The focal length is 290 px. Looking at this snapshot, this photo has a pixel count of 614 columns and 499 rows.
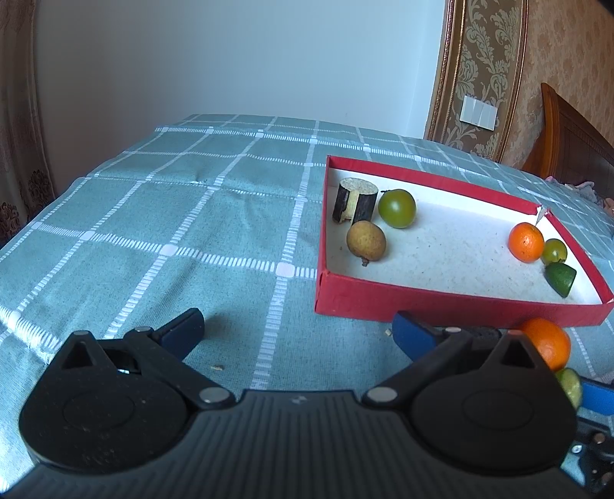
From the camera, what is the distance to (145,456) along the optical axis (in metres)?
0.036

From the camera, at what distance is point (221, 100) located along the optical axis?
0.694 meters

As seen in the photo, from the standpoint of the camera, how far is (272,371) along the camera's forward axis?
0.133 metres

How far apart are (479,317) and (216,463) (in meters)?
0.170

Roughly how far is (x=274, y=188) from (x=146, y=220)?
5.19 inches

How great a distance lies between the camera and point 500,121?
760 millimetres

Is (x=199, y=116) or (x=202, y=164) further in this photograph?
(x=199, y=116)

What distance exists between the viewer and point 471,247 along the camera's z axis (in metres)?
0.238

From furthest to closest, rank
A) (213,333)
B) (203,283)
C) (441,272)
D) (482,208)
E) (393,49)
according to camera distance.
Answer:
1. (393,49)
2. (482,208)
3. (441,272)
4. (203,283)
5. (213,333)

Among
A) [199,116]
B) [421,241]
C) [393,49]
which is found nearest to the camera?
[421,241]

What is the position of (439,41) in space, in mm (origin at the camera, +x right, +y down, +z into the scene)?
(402, -577, 595)

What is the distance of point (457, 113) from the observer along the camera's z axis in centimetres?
72.8

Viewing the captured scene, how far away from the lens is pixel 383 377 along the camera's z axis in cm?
13.2

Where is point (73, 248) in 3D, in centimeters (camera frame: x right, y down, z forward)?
(-18.7, 0.4, 18.4)

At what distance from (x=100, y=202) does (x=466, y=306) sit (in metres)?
0.329

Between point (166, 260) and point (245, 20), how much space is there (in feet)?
2.314

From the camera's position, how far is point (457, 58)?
0.614 metres

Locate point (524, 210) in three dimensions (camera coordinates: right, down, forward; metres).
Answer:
(0.295, -0.042, 0.289)

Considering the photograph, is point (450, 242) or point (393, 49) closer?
point (450, 242)

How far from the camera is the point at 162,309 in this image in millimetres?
153

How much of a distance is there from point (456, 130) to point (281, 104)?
550 mm

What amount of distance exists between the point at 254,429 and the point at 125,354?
0.060 meters

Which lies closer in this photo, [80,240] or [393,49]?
[80,240]
